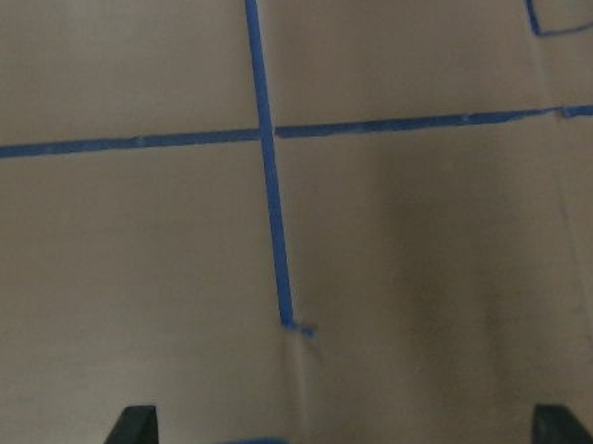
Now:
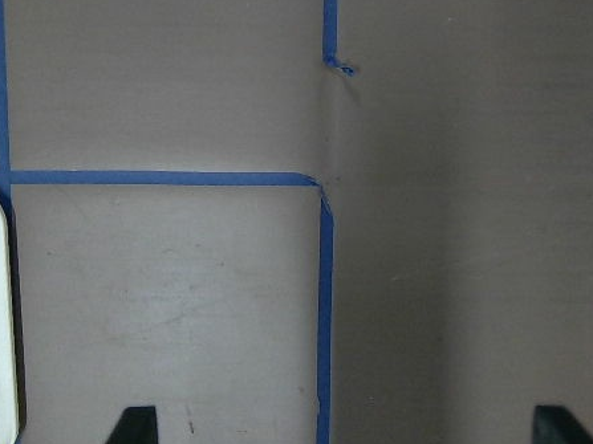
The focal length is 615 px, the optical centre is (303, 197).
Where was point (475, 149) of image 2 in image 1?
[458, 275]
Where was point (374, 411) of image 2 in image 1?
out of view
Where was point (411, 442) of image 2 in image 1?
out of view
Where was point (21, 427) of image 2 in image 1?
out of view
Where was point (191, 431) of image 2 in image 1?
out of view
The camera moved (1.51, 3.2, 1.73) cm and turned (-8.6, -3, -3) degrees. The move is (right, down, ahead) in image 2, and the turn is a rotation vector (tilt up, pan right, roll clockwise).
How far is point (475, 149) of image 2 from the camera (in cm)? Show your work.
In image 1: (458, 275)
Lens distortion: small
Without the rotation = (458, 275) rotated by (8.6, 3, 3) degrees = (489, 192)
Disparity in y = 192 - 149 = 43 px
Pixels from centre = 192 - 197 = -5 px
Depth = (focal length × move down - pixels from centre × move ahead) / disparity = (615 × 3.2 - (-5) × 1.73) / 43 = (1968 - (-8.65)) / 43 = 1976.65 / 43 = 46.0 cm
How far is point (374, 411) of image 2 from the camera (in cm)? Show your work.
In image 1: out of view, so can't triangulate
Depth by eye ≈ 47.8 cm
